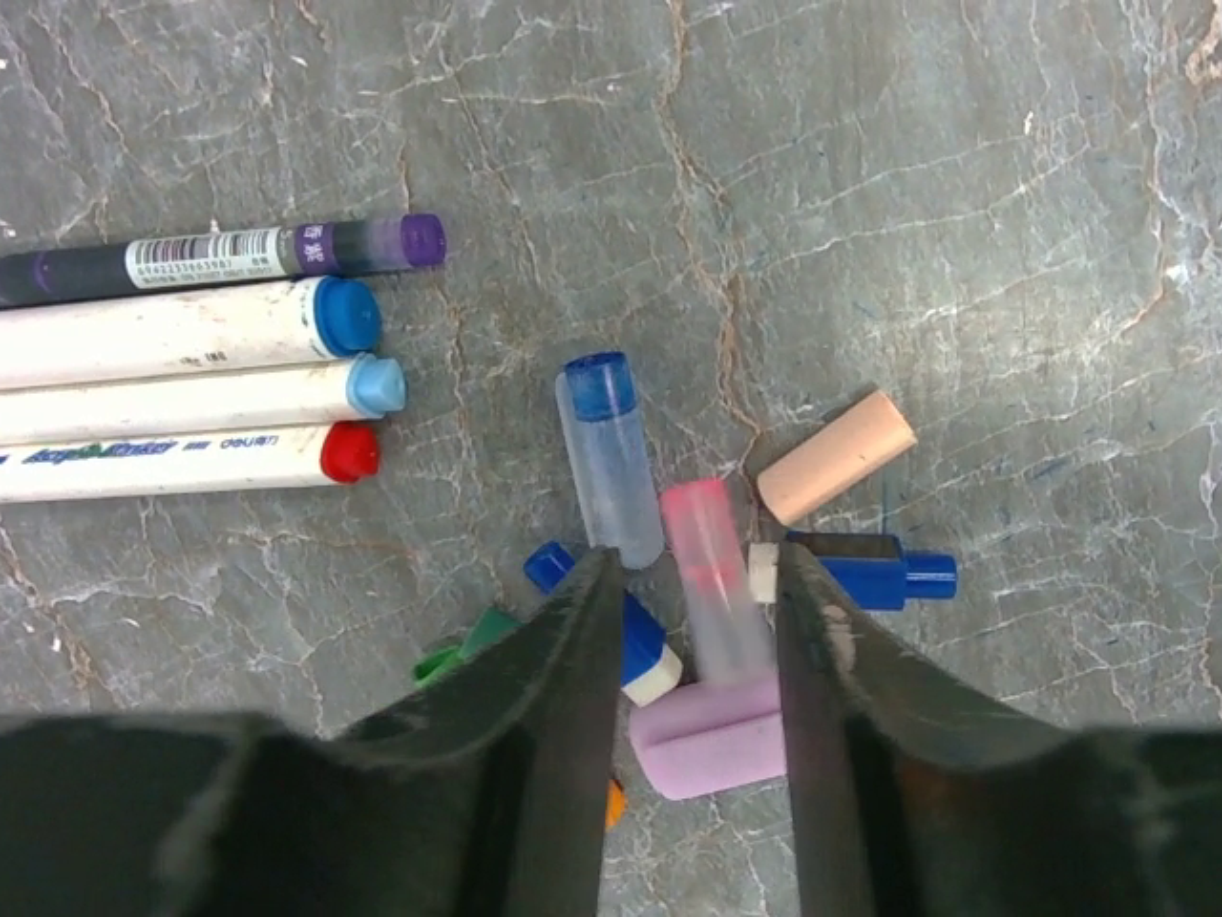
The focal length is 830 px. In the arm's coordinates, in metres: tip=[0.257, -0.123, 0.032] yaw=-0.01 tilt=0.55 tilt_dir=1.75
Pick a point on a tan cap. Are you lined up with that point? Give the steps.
Tan cap: pixel (867, 434)
Where the gripper would land: (709, 524)
Offset right in the picture: about 0.030 m
Offset up in the picture: about 0.020 m
Picture right, in the arm's axes = (cos(yaw), sin(yaw)) = (cos(-0.01), sin(-0.01)) = (1.000, -0.010)
Picture up, in the arm's axes = (-sin(yaw), cos(yaw)) = (0.010, 1.000)
Move = offset right * picture right + offset up * picture up = 0.030 * (1.000, -0.010) + 0.020 * (0.010, 1.000) = (0.030, 0.020) m
Target = tip + move = (0.257, -0.123) + (0.030, 0.020) = (0.287, -0.103) m
Length of the move = sqrt(0.030^2 + 0.020^2) = 0.036 m
Lined up (within 0.02 m)? 0.036 >= 0.02, so no
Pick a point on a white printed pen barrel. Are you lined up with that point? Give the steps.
White printed pen barrel: pixel (283, 323)
Where the gripper would land: (709, 524)
Offset right in the picture: about -0.075 m
Offset up in the picture: about 0.041 m
Picture right, in the arm's axes = (cos(yaw), sin(yaw)) = (cos(-0.01), sin(-0.01)) = (1.000, -0.010)
Picture up, in the arm's axes = (-sin(yaw), cos(yaw)) = (0.010, 1.000)
Move = offset right * picture right + offset up * picture up = -0.075 * (1.000, -0.010) + 0.041 * (0.010, 1.000) = (-0.075, 0.042) m
Target = tip + move = (0.257, -0.123) + (-0.075, 0.042) = (0.182, -0.081) m
Length of the move = sqrt((-0.075)^2 + 0.042^2) = 0.086 m
Lined up (within 0.02 m)? 0.086 >= 0.02, so no
